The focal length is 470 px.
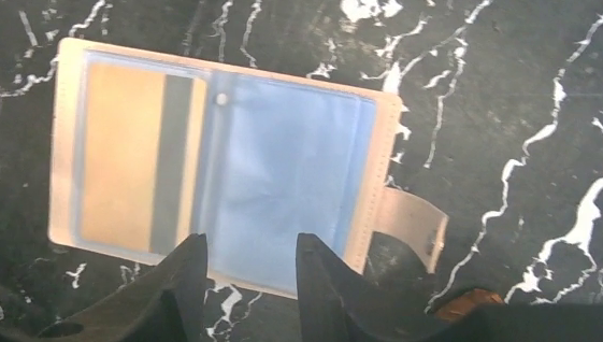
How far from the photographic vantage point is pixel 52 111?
0.221 m

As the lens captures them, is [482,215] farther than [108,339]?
Yes

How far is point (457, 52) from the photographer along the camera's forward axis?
20.4cm

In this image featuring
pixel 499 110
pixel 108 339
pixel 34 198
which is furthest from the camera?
pixel 34 198

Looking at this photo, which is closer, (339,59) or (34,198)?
(339,59)

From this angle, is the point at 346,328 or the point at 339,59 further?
the point at 339,59

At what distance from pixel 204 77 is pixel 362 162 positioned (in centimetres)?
8.2

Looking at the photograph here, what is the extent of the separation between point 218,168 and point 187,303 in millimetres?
115

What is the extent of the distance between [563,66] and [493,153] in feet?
0.143

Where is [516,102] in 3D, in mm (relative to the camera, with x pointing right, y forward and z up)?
(90, 206, 29)

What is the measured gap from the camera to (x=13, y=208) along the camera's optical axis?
0.233 meters

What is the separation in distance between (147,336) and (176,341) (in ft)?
0.082

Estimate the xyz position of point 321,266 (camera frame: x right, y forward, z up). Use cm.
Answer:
(0.5, 11.0, -2.2)

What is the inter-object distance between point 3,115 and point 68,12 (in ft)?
0.208

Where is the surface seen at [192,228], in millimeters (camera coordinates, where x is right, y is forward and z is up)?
(-53, 224, -28)

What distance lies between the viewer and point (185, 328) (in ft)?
0.340

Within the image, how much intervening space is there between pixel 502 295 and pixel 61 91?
230mm

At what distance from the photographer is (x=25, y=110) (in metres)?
0.222

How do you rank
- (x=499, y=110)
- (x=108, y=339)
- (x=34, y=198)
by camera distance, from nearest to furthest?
(x=108, y=339) → (x=499, y=110) → (x=34, y=198)

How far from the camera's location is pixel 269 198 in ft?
0.721

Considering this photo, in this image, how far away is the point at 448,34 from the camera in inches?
7.99

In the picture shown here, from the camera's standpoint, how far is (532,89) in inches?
8.05

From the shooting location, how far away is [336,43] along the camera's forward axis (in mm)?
207
